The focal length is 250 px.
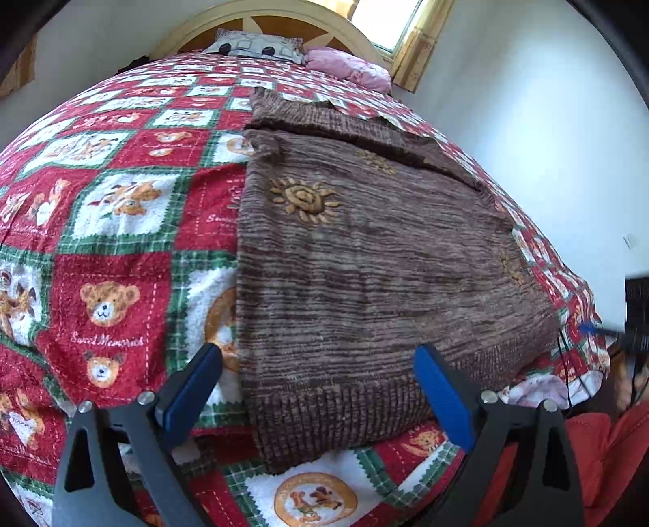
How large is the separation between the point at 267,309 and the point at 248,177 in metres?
0.104

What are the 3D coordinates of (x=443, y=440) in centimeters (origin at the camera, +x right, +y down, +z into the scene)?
(8.7, 11.3, 12.7)

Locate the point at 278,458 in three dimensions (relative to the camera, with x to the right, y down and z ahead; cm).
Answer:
(-1.9, 8.6, 9.3)

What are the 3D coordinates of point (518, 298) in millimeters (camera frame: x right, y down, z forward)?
(232, 26, 217)

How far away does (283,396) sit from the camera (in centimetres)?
10.6

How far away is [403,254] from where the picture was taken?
7.16 inches

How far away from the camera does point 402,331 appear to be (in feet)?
0.482

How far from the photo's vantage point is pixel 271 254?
142mm

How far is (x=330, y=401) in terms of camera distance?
0.111 m

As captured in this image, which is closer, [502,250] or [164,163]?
[164,163]

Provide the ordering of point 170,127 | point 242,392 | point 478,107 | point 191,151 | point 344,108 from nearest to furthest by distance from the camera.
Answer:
point 242,392
point 191,151
point 170,127
point 344,108
point 478,107

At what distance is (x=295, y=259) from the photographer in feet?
0.478

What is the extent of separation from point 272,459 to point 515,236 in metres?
0.490

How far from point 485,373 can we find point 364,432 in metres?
0.111

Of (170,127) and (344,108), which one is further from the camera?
(344,108)

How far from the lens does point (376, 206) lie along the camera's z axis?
210 millimetres

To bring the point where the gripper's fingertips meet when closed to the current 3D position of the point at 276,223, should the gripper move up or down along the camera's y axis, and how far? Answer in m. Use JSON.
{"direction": "up", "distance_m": 0.069}

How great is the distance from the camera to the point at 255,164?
0.177 m

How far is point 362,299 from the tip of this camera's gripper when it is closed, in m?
0.040

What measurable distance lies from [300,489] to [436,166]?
0.429 m

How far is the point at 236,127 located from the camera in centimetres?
24.4

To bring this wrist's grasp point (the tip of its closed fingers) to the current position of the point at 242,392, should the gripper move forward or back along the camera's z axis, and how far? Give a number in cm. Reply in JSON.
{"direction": "back", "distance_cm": 2.7}

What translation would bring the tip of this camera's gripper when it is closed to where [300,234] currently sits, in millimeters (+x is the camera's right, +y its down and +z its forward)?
(-11, -62, 26)

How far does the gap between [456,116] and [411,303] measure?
2.392 meters

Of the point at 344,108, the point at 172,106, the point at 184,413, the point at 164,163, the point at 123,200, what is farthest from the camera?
the point at 344,108

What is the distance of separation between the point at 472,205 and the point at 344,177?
0.227m
